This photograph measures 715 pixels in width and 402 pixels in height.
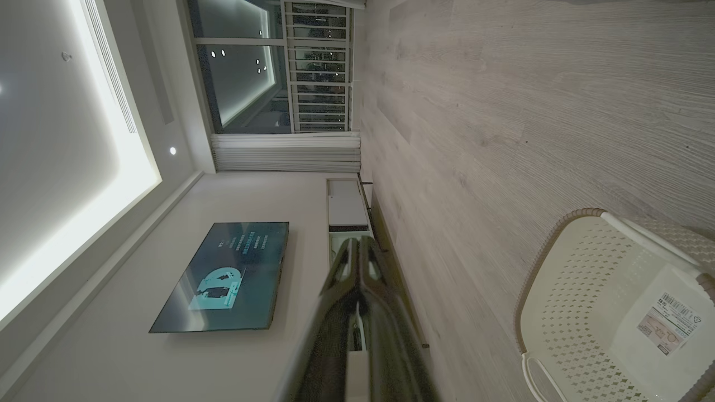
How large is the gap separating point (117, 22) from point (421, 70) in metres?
3.54

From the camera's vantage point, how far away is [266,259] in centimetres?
222.7

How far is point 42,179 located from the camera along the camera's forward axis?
2.11m

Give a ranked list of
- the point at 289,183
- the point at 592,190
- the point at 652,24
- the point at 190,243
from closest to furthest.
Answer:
the point at 652,24, the point at 592,190, the point at 190,243, the point at 289,183

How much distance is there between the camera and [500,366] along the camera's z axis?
828mm

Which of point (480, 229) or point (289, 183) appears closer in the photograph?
point (480, 229)

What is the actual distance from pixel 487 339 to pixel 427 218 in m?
0.65

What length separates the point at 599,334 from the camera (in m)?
0.48

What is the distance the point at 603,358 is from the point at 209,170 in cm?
454.8

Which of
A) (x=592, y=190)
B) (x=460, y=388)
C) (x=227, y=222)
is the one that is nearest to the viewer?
(x=592, y=190)

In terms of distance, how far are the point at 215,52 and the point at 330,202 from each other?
320.6 centimetres

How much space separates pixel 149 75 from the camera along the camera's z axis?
11.085 ft

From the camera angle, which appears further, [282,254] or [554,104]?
[282,254]

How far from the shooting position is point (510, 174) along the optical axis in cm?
76.1

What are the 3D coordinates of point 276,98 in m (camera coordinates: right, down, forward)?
(-1.238, -1.596, 4.295)

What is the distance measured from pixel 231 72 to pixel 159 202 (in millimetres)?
2211

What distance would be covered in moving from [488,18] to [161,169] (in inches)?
146.72

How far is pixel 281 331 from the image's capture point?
5.858 feet

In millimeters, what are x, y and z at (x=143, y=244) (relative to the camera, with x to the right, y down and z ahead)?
(-1977, 393, 2544)

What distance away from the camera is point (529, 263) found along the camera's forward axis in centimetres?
69.6

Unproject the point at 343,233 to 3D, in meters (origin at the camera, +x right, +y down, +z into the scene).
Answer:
(-0.105, 0.249, 2.161)

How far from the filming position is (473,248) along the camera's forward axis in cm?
96.9

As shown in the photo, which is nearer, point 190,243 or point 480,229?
point 480,229
